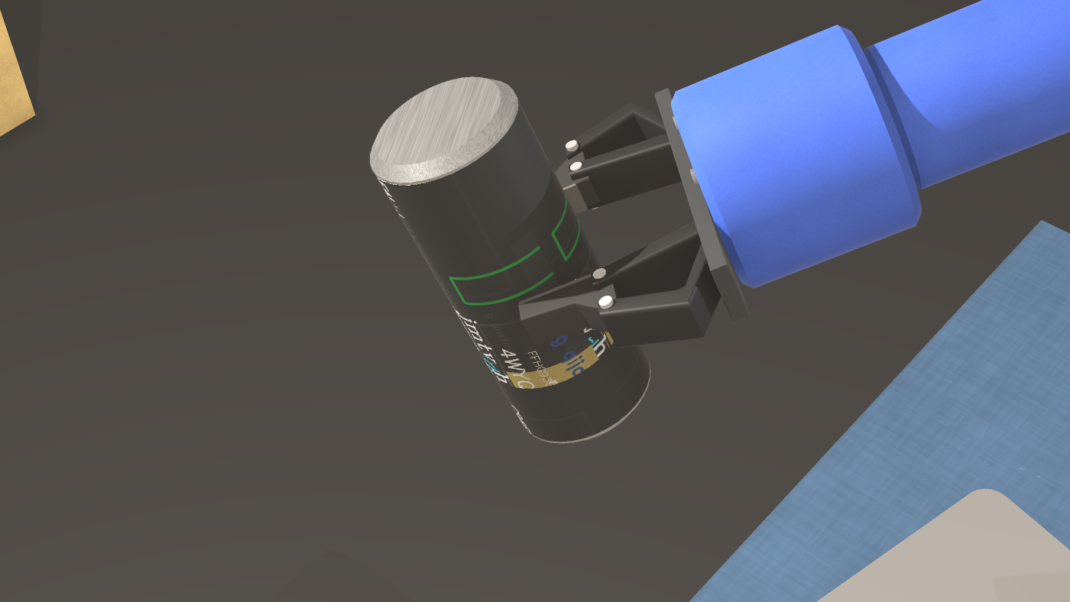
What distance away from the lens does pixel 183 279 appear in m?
1.892

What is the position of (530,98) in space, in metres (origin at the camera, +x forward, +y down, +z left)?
(2.117, -0.278, 0.007)

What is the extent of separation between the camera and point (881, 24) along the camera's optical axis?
2.214m

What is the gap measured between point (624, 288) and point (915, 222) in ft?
0.325

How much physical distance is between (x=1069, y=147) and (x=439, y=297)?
2.805ft

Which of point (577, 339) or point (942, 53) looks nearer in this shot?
point (942, 53)

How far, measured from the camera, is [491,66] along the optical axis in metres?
2.170

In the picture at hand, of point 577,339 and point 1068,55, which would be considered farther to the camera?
point 577,339

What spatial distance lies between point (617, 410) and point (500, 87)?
0.128 metres

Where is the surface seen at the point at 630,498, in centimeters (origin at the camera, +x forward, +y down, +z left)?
(164.5, 21.1, -10.3)

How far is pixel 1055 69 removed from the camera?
1.589 ft

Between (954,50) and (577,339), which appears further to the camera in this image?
(577,339)

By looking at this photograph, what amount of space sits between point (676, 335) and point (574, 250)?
0.054 metres

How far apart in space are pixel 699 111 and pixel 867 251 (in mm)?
1437

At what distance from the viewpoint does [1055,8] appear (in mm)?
486

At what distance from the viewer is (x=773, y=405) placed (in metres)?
1.728

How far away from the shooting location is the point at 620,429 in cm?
171.0

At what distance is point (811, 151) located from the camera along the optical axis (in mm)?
486

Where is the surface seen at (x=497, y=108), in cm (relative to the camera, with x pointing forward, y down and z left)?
(49.1, -6.2, 1.2)

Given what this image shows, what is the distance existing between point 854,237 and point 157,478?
1.302 metres

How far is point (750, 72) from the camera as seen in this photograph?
19.89 inches
